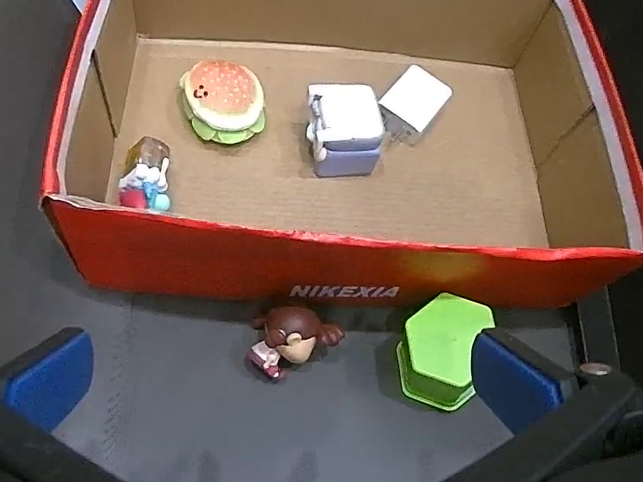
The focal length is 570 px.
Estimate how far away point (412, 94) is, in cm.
37.9
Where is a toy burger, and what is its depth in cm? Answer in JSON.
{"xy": [223, 101], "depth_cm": 35.7}
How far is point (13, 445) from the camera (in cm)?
6.7
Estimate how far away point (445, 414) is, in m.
0.30
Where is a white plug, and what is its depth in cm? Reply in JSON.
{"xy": [414, 105], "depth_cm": 37.6}
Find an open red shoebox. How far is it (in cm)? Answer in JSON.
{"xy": [346, 255], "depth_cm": 25.0}
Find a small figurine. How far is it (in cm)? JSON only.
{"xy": [144, 185], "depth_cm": 32.3}
